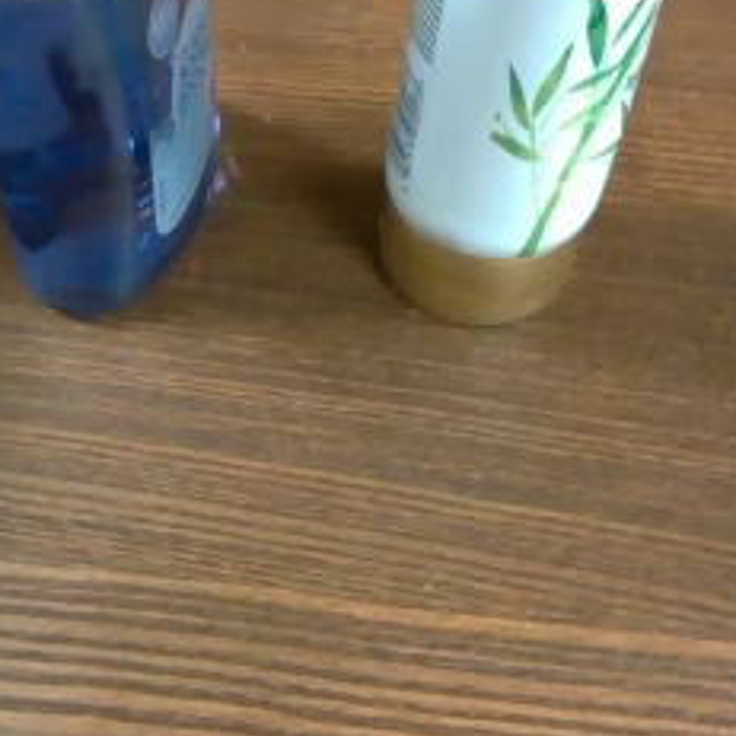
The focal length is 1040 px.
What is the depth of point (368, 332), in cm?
25.0
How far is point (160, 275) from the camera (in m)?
0.258
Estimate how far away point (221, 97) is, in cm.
29.6
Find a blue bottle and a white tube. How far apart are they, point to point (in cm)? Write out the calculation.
Blue bottle: pixel (87, 71), depth ≈ 19.0 cm
White tube: pixel (527, 58), depth ≈ 18.7 cm
Difference in the image plane ≈ 8.0 cm
Depth difference = 19.0 − 18.7 = 0.3 cm
Straight-line distance = √(difference in the image plane² + depth difference²) = √(8.0² + 0.3²) = 8.0 cm
